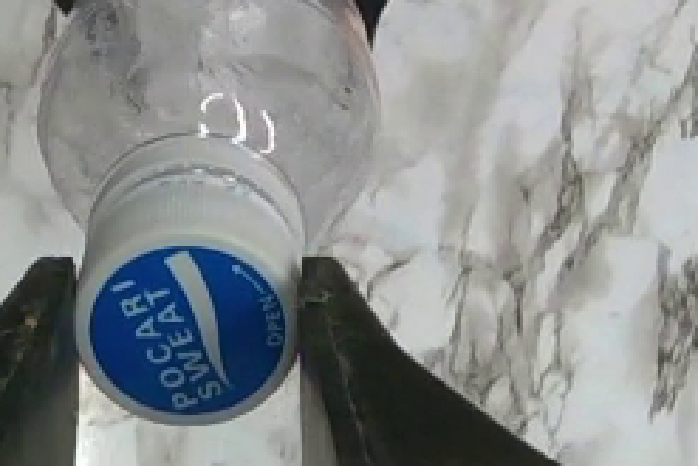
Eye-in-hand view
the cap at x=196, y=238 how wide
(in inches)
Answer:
About 1.0in across.
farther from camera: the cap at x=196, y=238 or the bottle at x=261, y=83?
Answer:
That's the bottle.
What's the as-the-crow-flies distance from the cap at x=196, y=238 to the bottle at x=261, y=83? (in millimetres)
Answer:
approx 55mm
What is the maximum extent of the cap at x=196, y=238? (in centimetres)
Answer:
3.7cm, roughly.
